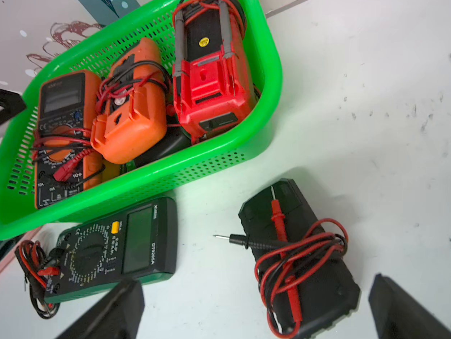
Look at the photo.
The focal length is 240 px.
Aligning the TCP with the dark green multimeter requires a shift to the left.
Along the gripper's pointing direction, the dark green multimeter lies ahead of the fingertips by 13.7cm.
